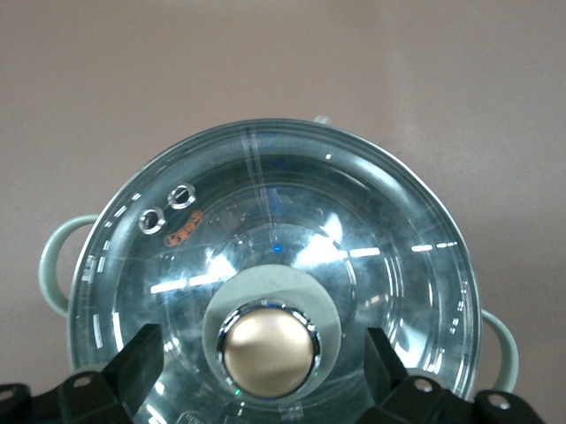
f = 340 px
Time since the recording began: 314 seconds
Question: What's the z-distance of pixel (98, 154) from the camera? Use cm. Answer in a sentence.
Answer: Pixel (98, 154) appears at a camera distance of 34.4 cm.

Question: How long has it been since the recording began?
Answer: It has been 314 seconds since the recording began.

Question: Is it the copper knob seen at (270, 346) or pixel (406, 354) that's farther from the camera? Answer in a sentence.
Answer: Of the copper knob seen at (270, 346) and pixel (406, 354), the one with the larger depth is pixel (406, 354).

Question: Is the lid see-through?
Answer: Yes, the lid is made of clear glass.

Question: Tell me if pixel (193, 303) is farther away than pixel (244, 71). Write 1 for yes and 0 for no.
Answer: 0

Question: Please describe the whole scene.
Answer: A round pot with pale green side handles sits on a plain beige-brown surface, covered by a shiny glass lid with a gold-coloured knob. Bright lights reflect off the glass. Two black gripper fingers come in from the bottom, one on each side of the knob.

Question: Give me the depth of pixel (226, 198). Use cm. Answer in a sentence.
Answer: Seen from the camera, pixel (226, 198) lies at a depth of 20.1 cm.

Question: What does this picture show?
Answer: It shows a pot with a clear glass lid on a plain beige-brown surface, with a black gripper's fingers reaching in from the bottom edge.

